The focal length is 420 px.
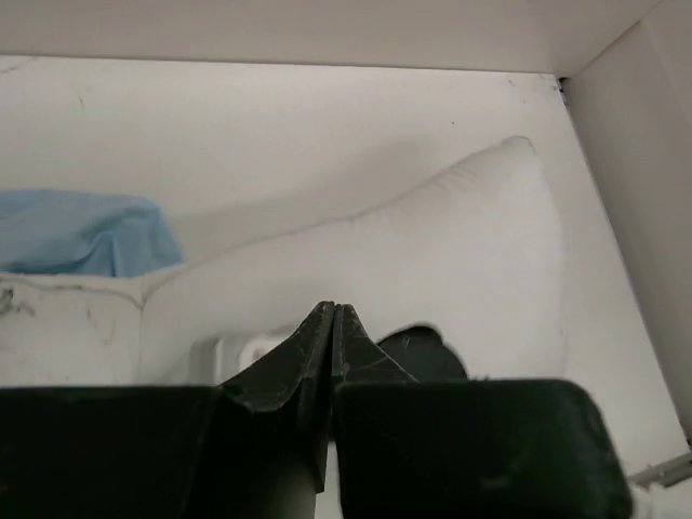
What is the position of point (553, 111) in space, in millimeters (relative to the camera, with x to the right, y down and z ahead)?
(381, -287, 784)

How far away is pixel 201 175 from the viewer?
21.63 inches

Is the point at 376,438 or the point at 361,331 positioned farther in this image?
the point at 361,331

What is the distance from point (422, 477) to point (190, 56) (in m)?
0.678

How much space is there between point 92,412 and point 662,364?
0.896m

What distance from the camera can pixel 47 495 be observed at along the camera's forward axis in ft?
0.095

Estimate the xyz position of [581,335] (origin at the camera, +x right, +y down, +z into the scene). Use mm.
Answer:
(367, 111, 663)

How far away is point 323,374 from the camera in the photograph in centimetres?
9.1

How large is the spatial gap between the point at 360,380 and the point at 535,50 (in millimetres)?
834

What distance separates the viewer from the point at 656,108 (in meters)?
0.701

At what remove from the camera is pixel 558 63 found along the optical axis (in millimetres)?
785

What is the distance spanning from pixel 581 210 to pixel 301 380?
30.97 inches

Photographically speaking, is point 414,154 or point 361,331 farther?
point 414,154

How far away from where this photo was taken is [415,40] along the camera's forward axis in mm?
651

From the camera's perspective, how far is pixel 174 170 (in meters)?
0.541

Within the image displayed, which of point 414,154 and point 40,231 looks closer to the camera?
point 40,231

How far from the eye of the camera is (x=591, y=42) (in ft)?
2.446

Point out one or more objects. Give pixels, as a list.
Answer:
- pillow (433, 260)
